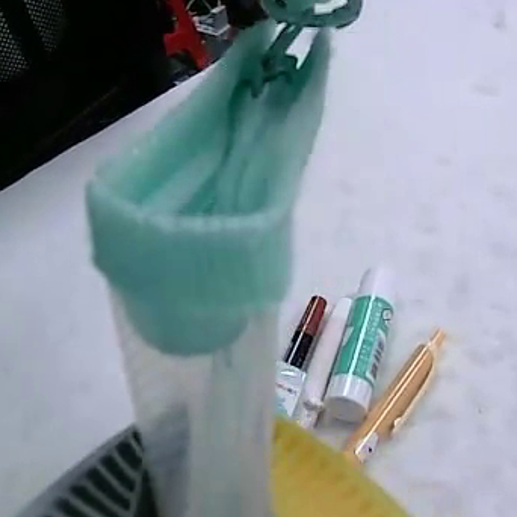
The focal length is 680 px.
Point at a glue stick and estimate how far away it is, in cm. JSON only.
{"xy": [371, 313], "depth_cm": 32.8}
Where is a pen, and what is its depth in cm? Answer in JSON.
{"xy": [387, 413], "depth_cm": 30.2}
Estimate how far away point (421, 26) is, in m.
0.53
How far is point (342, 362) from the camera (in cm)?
31.3
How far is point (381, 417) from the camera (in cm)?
30.1
